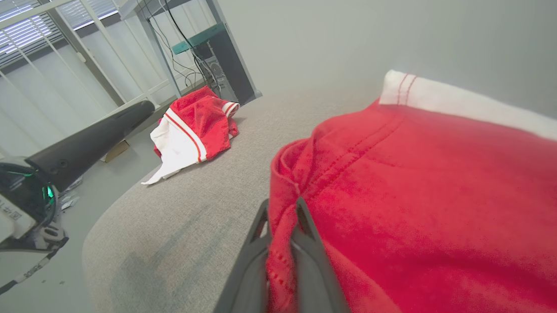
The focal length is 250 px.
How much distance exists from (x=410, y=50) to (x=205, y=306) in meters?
0.658

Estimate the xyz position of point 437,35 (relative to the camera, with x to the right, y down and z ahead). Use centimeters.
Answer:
(33.4, -25.5, 54.1)

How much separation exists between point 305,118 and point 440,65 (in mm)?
418

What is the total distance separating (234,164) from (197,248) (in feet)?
0.405

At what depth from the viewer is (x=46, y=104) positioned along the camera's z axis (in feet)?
6.094

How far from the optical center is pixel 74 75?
6.370ft

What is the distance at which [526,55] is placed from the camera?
457mm

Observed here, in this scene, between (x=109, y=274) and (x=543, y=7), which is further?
(x=543, y=7)

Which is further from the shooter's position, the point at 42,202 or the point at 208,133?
the point at 208,133

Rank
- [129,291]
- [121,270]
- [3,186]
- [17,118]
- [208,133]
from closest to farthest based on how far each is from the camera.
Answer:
1. [3,186]
2. [129,291]
3. [121,270]
4. [208,133]
5. [17,118]

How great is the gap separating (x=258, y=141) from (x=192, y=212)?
12.9 centimetres

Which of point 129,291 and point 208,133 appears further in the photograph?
point 208,133

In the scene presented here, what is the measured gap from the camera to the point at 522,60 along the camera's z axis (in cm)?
46.4

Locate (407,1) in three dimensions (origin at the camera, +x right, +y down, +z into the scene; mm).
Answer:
(270, -324, 543)

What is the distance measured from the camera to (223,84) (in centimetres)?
177.3

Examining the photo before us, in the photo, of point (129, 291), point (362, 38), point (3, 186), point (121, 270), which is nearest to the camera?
point (3, 186)

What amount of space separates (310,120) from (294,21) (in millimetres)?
547

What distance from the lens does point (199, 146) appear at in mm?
381

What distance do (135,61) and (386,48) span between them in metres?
2.372

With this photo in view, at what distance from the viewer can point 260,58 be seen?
954 millimetres

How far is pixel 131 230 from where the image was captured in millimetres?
303

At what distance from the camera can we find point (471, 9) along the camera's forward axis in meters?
0.478

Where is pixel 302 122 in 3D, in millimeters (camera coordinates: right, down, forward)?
(32, -45, 340)
